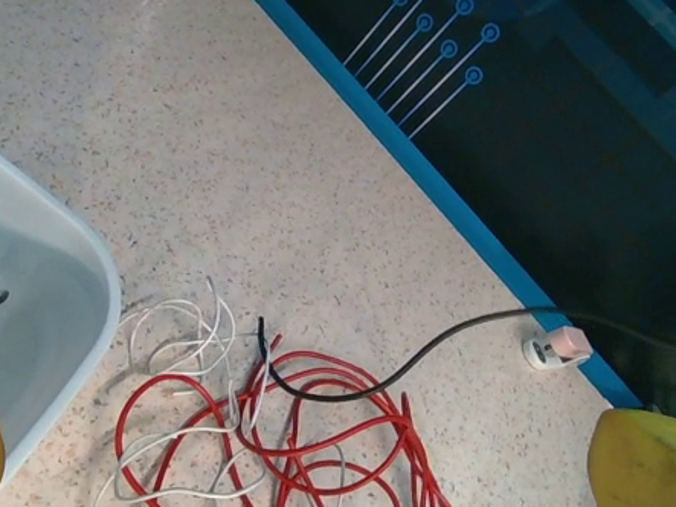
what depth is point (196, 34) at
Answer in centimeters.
~50.5 cm.
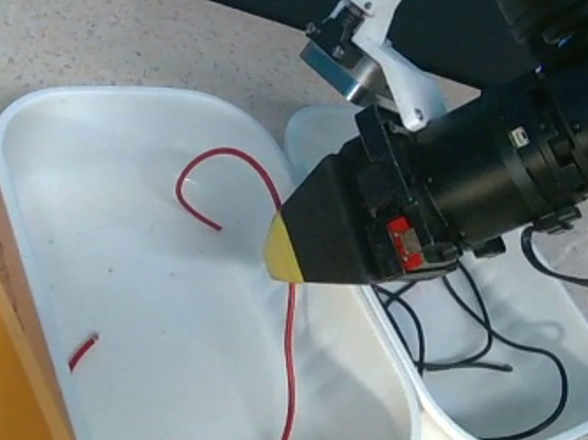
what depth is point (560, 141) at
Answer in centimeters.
~24.8 cm.
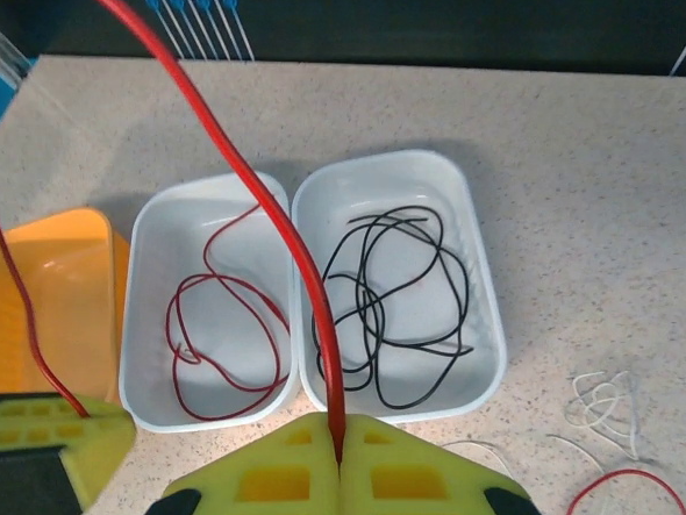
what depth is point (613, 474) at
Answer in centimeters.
~34.6 cm.
